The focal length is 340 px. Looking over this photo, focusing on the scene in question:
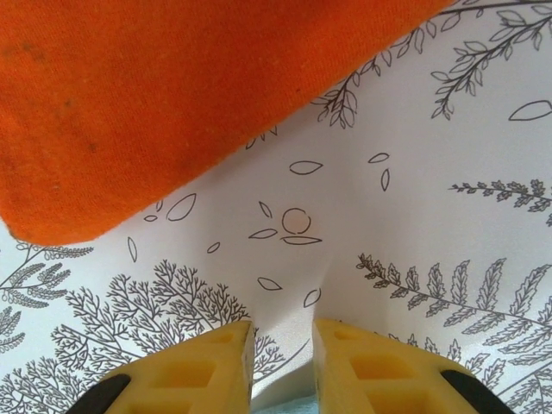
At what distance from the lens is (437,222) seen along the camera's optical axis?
0.268ft

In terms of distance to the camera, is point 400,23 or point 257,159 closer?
point 400,23

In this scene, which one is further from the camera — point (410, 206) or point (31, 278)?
point (31, 278)

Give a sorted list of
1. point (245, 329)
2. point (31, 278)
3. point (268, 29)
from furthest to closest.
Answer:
point (31, 278)
point (245, 329)
point (268, 29)

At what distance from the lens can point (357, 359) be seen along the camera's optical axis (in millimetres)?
71

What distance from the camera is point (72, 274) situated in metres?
0.105

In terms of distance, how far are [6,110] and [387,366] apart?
0.101 m

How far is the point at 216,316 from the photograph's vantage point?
9.8 cm

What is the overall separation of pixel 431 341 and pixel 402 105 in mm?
61

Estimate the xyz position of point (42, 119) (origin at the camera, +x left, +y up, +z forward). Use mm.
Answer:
(52, 19, 73)

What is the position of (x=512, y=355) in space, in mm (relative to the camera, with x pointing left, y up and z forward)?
(-59, -38, 84)

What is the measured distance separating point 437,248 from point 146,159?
7.1 cm

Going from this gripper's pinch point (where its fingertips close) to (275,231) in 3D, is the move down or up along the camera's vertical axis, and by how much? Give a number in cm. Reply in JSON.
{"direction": "up", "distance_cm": 2.9}

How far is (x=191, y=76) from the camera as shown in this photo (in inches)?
2.61

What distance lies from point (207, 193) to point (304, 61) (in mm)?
44

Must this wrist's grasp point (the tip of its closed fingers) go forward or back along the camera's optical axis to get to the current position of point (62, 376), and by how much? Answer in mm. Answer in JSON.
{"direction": "forward", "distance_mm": 20}

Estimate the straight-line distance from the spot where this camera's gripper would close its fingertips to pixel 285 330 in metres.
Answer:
0.002

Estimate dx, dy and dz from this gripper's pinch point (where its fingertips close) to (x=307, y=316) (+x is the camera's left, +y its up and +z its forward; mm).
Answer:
(-7, 5, -1)

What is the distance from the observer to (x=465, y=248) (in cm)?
8.2

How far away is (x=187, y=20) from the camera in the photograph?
6.4 centimetres

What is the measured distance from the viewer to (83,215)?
7.6 centimetres

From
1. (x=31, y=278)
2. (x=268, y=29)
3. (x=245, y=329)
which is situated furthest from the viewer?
(x=31, y=278)

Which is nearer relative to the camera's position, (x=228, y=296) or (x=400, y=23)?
(x=400, y=23)

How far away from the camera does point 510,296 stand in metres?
0.082

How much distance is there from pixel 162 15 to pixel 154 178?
0.032m

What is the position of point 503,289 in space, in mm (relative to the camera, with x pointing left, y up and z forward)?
(-55, -20, 82)
